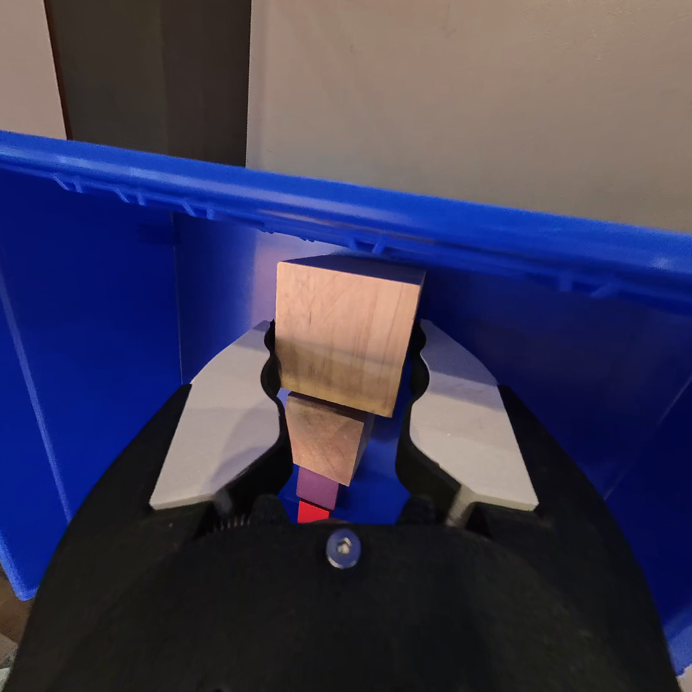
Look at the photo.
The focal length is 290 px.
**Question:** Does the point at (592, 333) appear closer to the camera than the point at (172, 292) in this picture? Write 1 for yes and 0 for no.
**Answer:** 1

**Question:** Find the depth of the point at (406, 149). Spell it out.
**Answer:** one hundred twenty-five millimetres

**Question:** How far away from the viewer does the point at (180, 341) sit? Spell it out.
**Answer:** one hundred ninety-six millimetres

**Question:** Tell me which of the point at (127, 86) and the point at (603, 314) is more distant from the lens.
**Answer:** the point at (127, 86)

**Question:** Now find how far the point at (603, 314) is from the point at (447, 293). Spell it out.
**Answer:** sixty-three millimetres

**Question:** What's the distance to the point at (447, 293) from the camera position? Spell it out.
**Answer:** one hundred thirty-seven millimetres

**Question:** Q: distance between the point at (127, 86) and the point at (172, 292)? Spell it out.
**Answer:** one hundred six millimetres

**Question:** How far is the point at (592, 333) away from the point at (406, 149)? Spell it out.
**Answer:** one hundred thirteen millimetres

